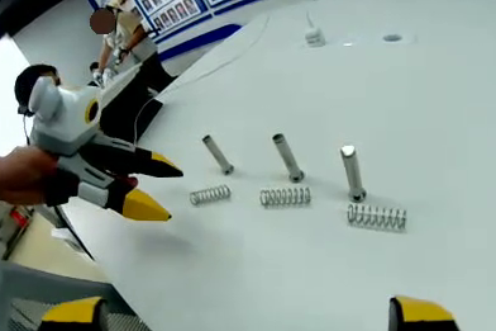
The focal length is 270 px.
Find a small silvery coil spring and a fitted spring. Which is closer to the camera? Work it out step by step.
Small silvery coil spring: pixel (296, 195), depth ≈ 26.0 cm
Fitted spring: pixel (384, 218), depth ≈ 19.9 cm
Compare the depths: 19.9 < 26.0
Answer: fitted spring
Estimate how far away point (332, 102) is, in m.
0.358
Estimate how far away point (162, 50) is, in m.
3.482
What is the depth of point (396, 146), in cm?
25.1
